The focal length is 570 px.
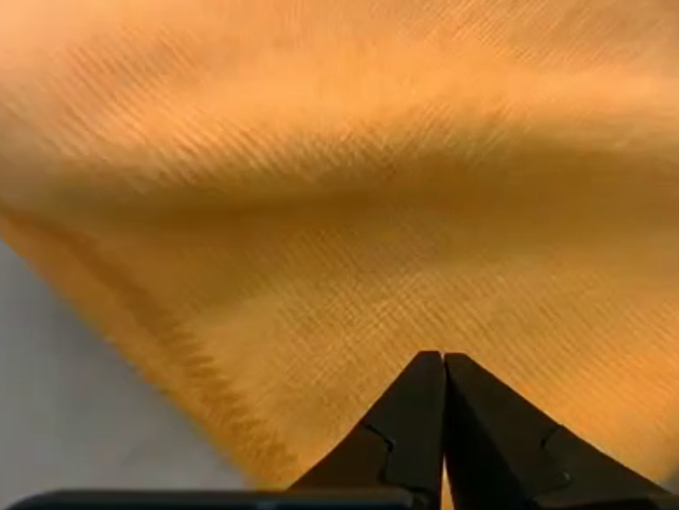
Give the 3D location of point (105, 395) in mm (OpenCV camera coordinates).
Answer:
(-54, 33, 136)

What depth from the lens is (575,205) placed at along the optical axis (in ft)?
0.417

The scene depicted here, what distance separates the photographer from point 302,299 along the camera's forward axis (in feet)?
0.418

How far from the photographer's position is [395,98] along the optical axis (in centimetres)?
12.4

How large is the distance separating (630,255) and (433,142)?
2.20 inches

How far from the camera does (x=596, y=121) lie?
0.405ft

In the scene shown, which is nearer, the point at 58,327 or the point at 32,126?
the point at 32,126

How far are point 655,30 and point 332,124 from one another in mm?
90

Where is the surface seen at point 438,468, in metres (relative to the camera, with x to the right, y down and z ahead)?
(0.011, 0.024, 0.062)

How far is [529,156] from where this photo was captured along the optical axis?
123mm

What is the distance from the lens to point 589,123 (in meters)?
0.123

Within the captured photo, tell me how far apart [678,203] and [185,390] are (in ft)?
0.395

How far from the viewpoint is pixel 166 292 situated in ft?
0.417

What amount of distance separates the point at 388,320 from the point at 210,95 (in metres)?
0.061

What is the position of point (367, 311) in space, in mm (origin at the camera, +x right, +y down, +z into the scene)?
(6, 13, 126)

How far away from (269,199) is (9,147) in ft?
0.163

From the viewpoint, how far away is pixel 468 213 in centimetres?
12.8

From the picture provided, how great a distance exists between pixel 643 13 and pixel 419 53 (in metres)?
0.062

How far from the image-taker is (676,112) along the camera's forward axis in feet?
0.413
